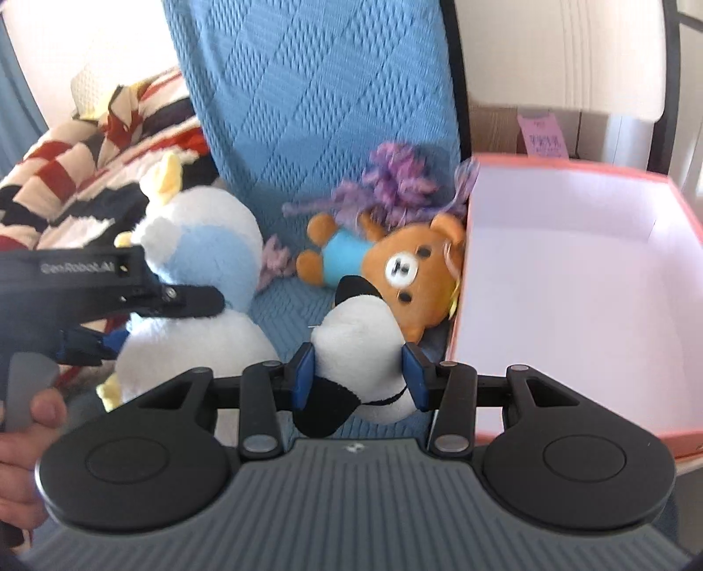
Which has the larger distance to the camera, the spot at pixel (259, 73) or the small black-and-white plush seen at (356, 334)? Reply in plain English.
Checking the spot at pixel (259, 73) against the small black-and-white plush seen at (356, 334), the farther from the camera turns out to be the spot at pixel (259, 73).
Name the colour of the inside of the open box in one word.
White
i need the depth for the open pink box seen at (571, 281)
Reply in plain English.
The camera's distance to the open pink box seen at (571, 281) comes out to 33.9 cm.
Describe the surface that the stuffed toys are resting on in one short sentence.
The toys are on a blue quilted seat or cover.
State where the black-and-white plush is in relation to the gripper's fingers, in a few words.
Between the two gripper fingers
